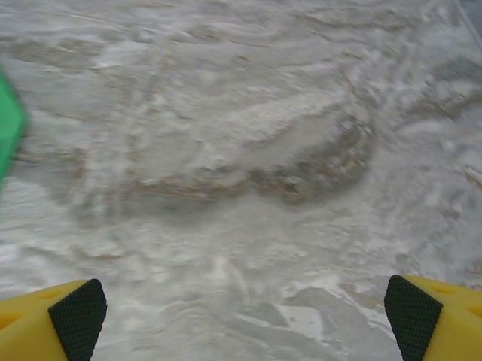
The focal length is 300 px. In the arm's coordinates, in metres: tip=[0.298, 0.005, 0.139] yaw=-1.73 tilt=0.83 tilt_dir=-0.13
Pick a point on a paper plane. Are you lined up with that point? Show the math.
Paper plane: at (9, 128)
Going straight down, the gripper lands at: (250, 297)
Offset right in the image ≈ -0.213 m
Offset up in the image ≈ 0.144 m
Image right, in the arm's axes = (cos(yaw), sin(yaw)) = (cos(-1.73), sin(-1.73)) = (-0.159, -0.987)
Image up, in the arm's axes = (-sin(yaw), cos(yaw)) = (0.987, -0.159)
Move = offset right * image right + offset up * image up = -0.213 * (-0.159, -0.987) + 0.144 * (0.987, -0.159) = (0.176, 0.187) m
Goal = tip + move = (0.298, 0.005) + (0.176, 0.187) = (0.474, 0.192) m
Distance to move = sqrt(0.176^2 + 0.187^2) = 0.257 m
Lined up (within 0.02 m)? 0.257 >= 0.02, so no
